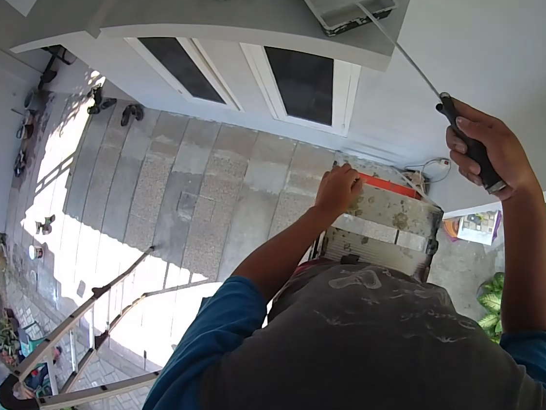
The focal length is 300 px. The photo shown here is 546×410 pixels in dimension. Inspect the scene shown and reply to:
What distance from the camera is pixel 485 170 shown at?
28.6 centimetres

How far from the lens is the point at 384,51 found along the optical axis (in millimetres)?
501

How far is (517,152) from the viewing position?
0.251 m

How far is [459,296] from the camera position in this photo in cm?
223.9

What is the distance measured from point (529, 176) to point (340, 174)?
1.436 feet

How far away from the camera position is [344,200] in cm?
64.2

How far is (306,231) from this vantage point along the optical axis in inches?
23.95

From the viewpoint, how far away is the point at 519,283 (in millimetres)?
302

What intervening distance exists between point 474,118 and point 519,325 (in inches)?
12.60

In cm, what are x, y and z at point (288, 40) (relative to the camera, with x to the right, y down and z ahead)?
(1.3, -33.9, 55.7)

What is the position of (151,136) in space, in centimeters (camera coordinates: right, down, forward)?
(-135.3, -72.3, 300.7)

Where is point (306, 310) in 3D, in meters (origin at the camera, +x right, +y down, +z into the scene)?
(0.030, 0.102, 0.279)

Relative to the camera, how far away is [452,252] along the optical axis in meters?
2.320

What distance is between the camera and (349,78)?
4.489 ft

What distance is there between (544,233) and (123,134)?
11.712 feet
